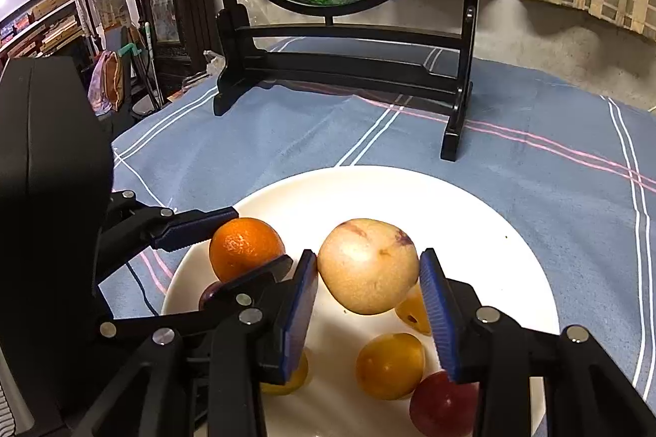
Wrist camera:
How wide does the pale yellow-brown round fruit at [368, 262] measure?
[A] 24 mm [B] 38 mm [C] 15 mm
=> B
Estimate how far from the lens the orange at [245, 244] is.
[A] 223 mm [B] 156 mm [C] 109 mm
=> B
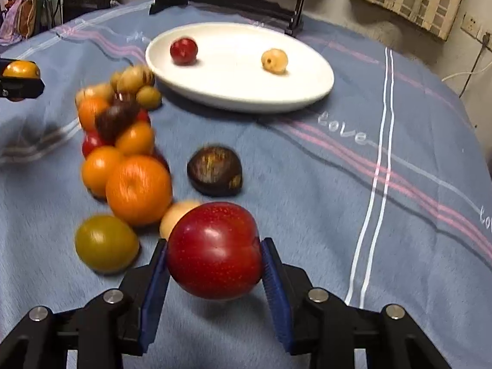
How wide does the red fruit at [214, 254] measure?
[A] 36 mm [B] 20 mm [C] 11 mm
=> A
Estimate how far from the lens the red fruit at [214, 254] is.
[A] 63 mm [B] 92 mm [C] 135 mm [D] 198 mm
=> B
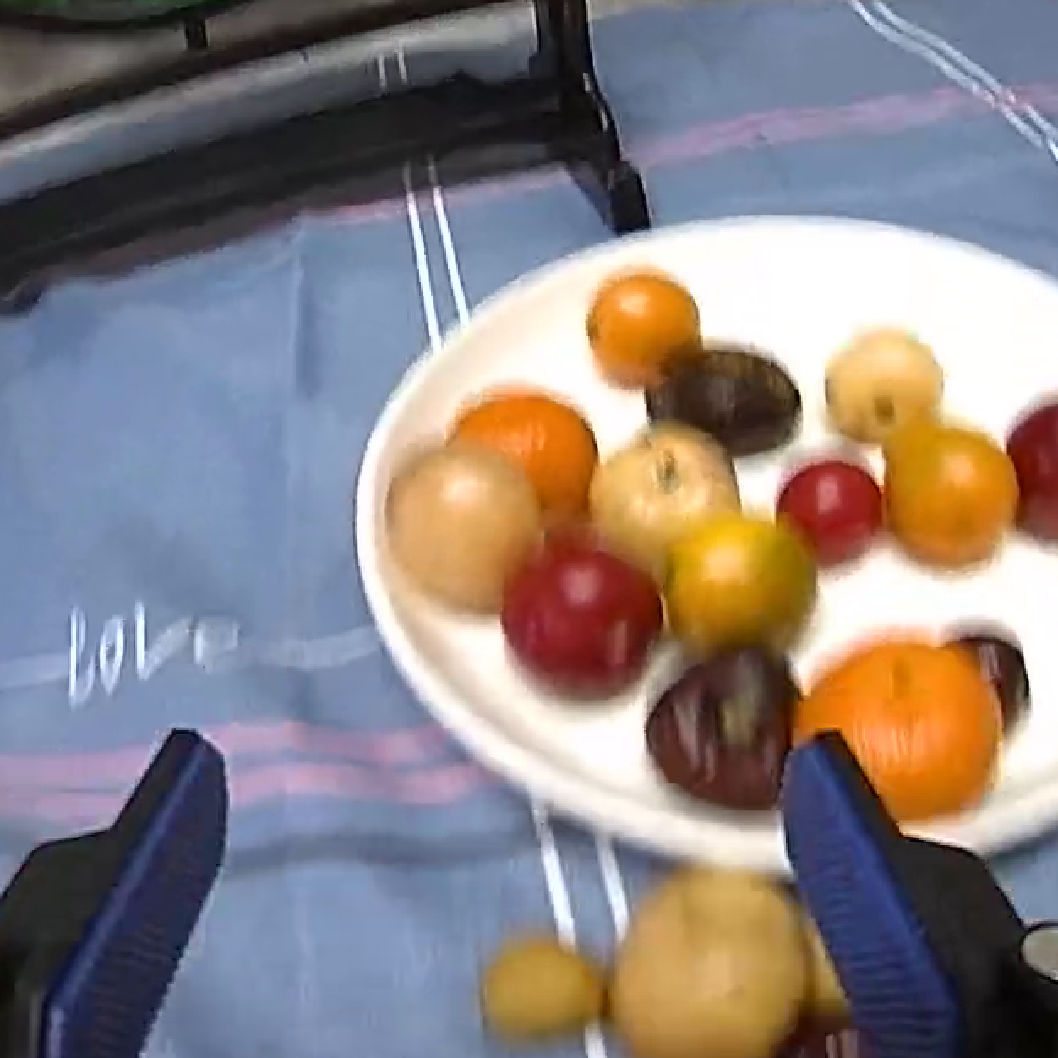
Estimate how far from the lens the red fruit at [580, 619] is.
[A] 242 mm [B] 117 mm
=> A
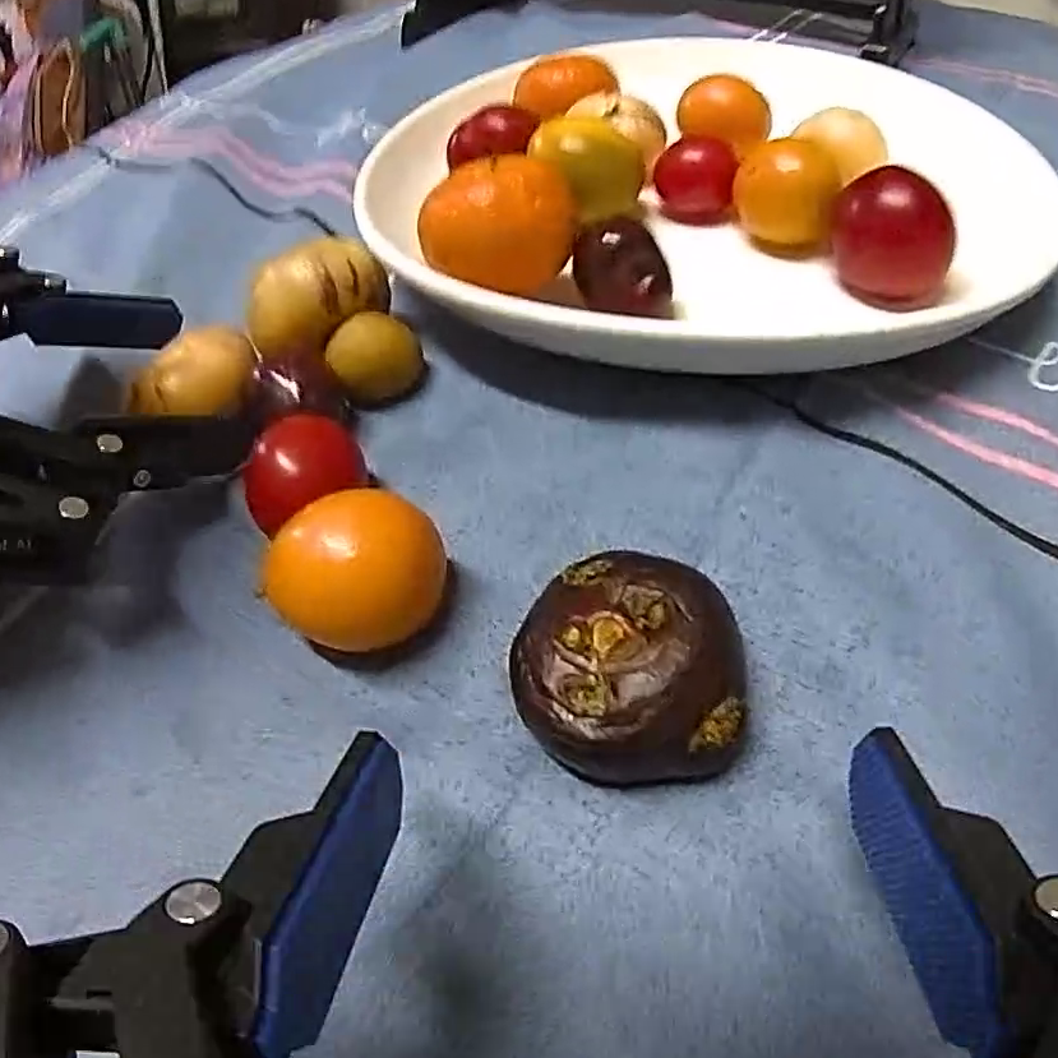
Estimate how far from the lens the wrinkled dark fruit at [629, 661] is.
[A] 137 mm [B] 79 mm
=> A
